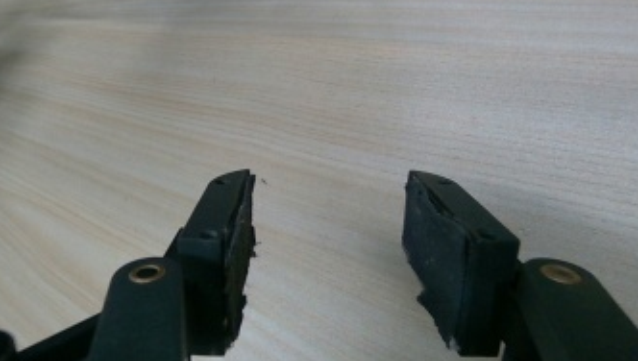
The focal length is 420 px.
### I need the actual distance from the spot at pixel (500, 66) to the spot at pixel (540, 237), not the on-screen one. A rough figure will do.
56 mm

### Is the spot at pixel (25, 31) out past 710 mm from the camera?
No

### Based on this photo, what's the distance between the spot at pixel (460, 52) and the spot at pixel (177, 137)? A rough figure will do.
That's roughly 126 mm.

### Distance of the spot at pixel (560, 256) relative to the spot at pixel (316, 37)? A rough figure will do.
I get 120 mm.

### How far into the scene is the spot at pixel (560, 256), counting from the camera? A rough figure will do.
115 mm or so.

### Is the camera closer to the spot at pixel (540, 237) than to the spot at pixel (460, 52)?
Yes

